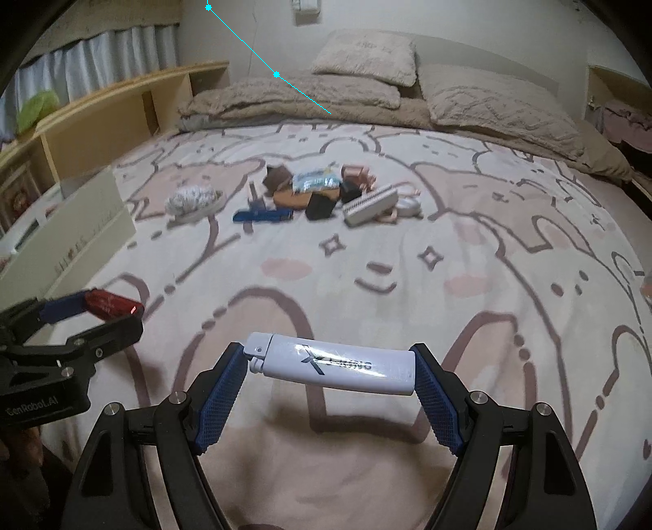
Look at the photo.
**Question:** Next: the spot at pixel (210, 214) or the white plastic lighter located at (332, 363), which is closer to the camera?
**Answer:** The white plastic lighter located at (332, 363).

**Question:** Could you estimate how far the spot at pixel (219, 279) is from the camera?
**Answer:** 22.6 centimetres.

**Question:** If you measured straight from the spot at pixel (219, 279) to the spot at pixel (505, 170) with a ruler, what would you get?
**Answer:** 59.5 centimetres.

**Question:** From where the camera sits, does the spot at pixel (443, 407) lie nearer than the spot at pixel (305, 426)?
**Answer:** Yes.

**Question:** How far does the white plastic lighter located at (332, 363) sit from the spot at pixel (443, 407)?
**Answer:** 5.1 centimetres.

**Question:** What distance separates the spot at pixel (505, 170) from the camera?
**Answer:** 42.5 centimetres.

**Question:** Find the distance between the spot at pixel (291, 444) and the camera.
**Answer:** 12.3 centimetres.

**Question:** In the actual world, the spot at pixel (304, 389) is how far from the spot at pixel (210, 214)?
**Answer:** 28.4 centimetres.

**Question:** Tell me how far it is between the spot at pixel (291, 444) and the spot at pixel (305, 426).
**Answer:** 1.4 centimetres.

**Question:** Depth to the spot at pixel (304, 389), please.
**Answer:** 14.9 centimetres.

